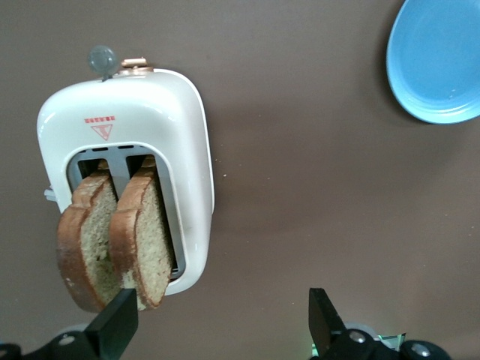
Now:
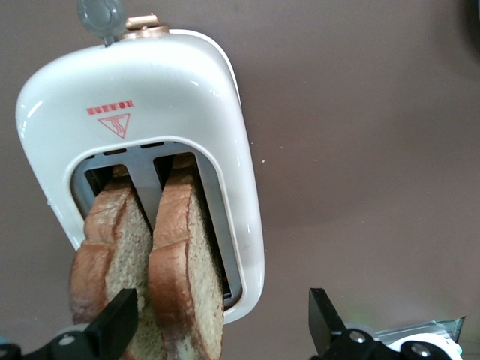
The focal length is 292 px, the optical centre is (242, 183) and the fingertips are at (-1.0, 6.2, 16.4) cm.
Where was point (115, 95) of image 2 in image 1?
[104, 112]
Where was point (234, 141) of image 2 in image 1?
[183, 150]
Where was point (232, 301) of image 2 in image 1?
[178, 274]
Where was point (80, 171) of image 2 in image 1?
[74, 160]
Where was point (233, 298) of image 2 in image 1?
[179, 272]
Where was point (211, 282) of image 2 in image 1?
[159, 251]
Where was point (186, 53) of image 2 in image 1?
[153, 89]
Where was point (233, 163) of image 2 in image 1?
[182, 165]
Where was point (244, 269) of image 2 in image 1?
[186, 247]
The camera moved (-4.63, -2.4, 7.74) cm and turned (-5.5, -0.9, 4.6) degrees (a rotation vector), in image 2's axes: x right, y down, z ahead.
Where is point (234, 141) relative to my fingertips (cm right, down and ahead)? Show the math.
Same point in image 1: (183, 150)
Lens distortion: small
Without the rotation = (183, 150) rotated by (5.5, 0.9, -4.6) degrees = (183, 126)
Disparity in x = 183 - 234 = -51 px
Pixels from centre = 183 - 242 = -59 px
Depth = (focal length * move right - pixels from centre * move ahead) / disparity = (292 * (-4.63) - (-59) * 7.74) / (-51) = (-1351.96 - (-456.66)) / (-51) = -895.3 / (-51) = 17.6 cm
Right of the camera = (x - centre x) * depth / focal length = (234 - 242) * 17.6 / 292 = -0.5 cm
Down from the camera = (y - centre y) * depth / focal length = (141 - 183) * 17.6 / 292 = -2.5 cm
From the fingertips = (right, down, depth) - fingertips = (-0.5, -2.5, 17.6) - (-1.0, 6.2, 16.4) = (0.5, -8.7, 1.2) cm
Is that point where the fingertips would close? no
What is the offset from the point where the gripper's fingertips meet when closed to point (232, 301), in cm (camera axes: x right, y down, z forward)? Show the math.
Same point in image 1: (178, 274)
Lens distortion: small
Without the rotation = (178, 274) rotated by (5.5, 0.9, -4.6) degrees = (191, 248)
Disparity in y = 248 - 301 = -53 px
Pixels from centre = 248 - 183 = 65 px
Depth = (focal length * move down - pixels from centre * move ahead) / disparity = (292 * (-2.4) - 65 * 7.74) / (-53) = (-700.8 - 503.1) / (-53) = -1203.9 / (-53) = 22.7 cm
Right of the camera = (x - centre x) * depth / focal length = (232 - 242) * 22.7 / 292 = -0.8 cm
Down from the camera = (y - centre y) * depth / focal length = (301 - 183) * 22.7 / 292 = 9.2 cm
From the fingertips = (right, down, depth) - fingertips = (-0.8, 9.2, 22.7) - (-1.0, 6.2, 16.4) = (0.2, 3.0, 6.3) cm
Is that point where the fingertips would close? no
